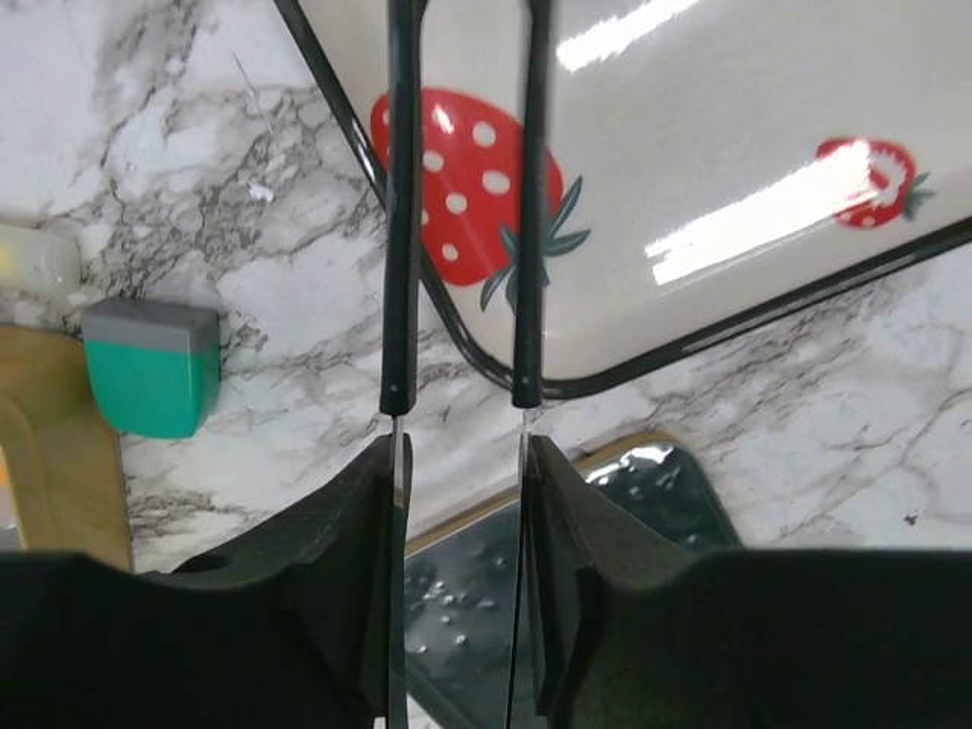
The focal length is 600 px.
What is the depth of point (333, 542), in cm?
8.2
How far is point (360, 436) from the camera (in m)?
0.259
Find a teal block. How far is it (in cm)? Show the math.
Location: (152, 366)
Edge pixels: (151, 299), (151, 436)
Span in the image = 436 - 299 = 137 px
Physical span: about 5.4 cm
Distance from the camera = focal length * physical span / span in the image = 600 * 5.4 / 137 = 23.6 cm
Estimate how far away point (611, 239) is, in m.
0.220
